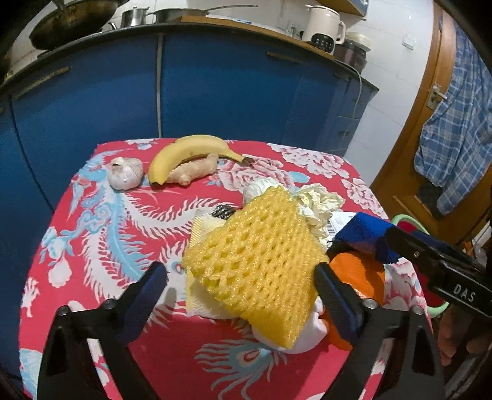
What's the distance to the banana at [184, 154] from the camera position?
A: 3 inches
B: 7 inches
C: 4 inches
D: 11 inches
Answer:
D: 11 inches
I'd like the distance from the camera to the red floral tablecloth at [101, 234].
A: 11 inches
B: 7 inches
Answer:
B: 7 inches
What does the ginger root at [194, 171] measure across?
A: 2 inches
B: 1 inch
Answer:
B: 1 inch
